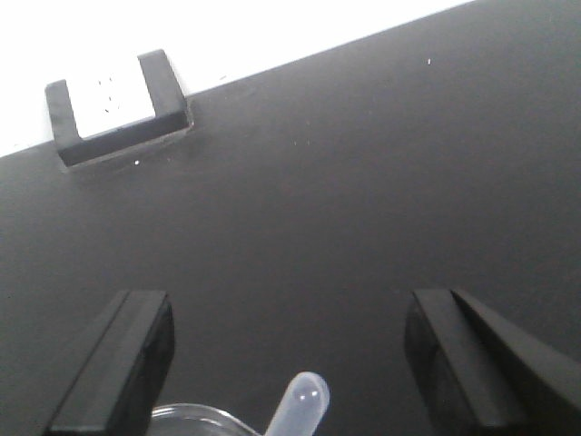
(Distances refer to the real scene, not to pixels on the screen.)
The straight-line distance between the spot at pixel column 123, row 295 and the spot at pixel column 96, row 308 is 10.0 in.
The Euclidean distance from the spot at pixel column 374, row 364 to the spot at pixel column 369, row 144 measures 8.5 in.
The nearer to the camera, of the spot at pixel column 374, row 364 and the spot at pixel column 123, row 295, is the spot at pixel column 123, row 295.
